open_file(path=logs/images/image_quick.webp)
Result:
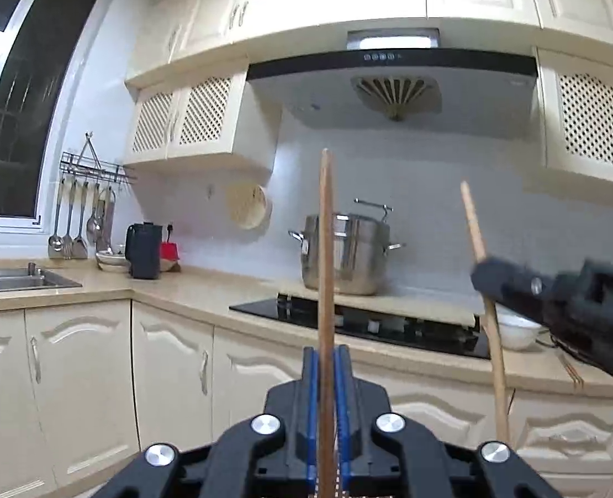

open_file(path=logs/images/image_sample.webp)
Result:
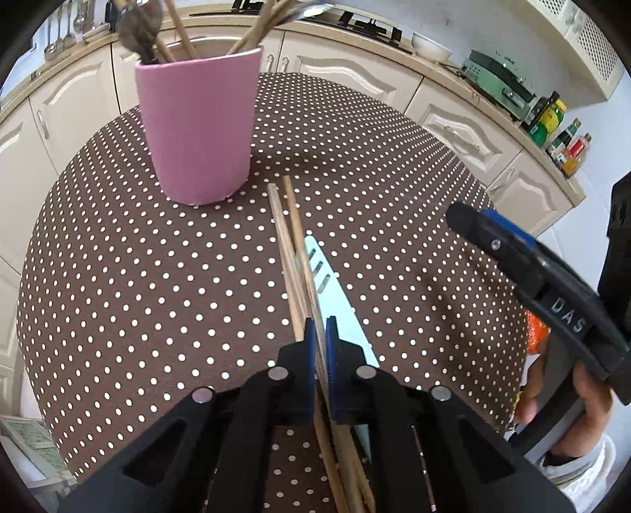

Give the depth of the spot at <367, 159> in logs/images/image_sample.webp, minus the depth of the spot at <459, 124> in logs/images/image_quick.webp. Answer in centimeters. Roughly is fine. -91 cm
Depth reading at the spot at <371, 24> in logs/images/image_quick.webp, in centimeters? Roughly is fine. Approximately 94 cm
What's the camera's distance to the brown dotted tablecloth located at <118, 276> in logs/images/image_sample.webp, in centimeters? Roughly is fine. Approximately 12 cm
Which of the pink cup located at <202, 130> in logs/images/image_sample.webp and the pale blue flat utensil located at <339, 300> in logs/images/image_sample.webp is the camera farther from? The pale blue flat utensil
